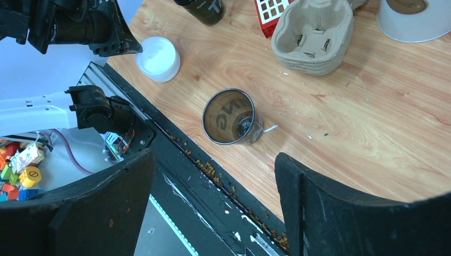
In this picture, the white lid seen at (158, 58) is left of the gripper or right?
Left.

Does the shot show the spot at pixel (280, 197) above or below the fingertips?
Below.

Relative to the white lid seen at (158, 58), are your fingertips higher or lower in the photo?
Lower.

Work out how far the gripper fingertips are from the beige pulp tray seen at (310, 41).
Approximately 0.308 m.

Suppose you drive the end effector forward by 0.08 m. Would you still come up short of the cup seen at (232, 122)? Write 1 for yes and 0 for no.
1

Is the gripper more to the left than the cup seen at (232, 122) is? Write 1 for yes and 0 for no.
1

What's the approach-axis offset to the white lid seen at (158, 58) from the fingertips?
Approximately 0.367 m.

